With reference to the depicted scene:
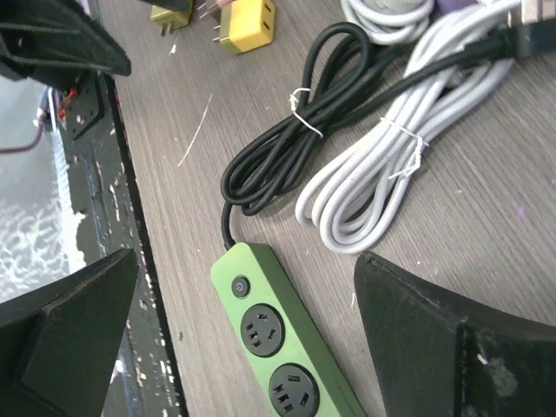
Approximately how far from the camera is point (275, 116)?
1.074ft

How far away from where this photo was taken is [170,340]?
349 mm

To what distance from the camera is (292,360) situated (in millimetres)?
247

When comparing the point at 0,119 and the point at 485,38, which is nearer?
the point at 485,38

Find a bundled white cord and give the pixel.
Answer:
(373, 166)

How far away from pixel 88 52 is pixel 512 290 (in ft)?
0.957

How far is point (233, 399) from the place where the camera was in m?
0.297

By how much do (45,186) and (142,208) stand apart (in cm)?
20.7

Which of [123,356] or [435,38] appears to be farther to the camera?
[123,356]

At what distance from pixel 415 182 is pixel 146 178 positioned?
278mm

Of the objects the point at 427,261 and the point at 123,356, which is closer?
the point at 427,261

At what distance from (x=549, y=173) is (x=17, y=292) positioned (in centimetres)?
60.3

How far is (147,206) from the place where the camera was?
39.4 cm

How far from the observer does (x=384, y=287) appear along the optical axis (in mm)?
118

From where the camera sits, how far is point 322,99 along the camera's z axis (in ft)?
0.892

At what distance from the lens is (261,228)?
1.029ft

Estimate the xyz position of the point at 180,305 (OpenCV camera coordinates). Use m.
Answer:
(-0.092, 0.090, 0.343)

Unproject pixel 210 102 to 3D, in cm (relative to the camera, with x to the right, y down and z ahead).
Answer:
(-6.8, -10.6, 37.3)
